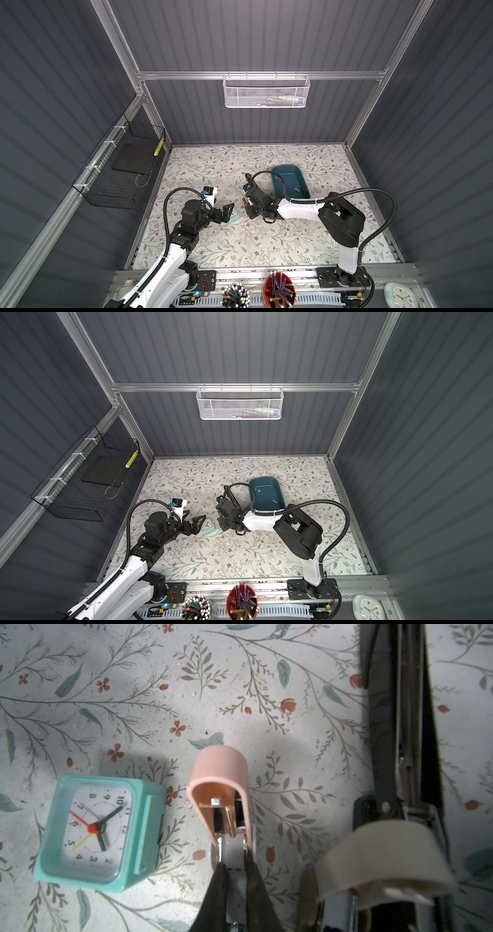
TCP to the clock at x=93, y=829 along tool axis = 17 millimetres
the clock at x=93, y=829 L/R = left
measured fingertip distance to the cream stapler lid at x=384, y=853 = 68 millimetres
